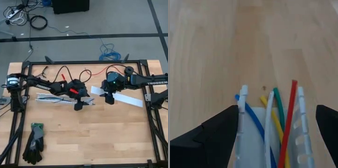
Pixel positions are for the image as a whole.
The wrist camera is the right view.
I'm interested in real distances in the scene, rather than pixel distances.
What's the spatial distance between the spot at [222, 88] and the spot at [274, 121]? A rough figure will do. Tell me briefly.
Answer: Close to 3 inches.
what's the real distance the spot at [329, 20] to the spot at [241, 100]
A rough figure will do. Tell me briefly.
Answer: About 8 inches.
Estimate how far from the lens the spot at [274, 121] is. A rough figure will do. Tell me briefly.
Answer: It's roughly 6 inches from the lens.
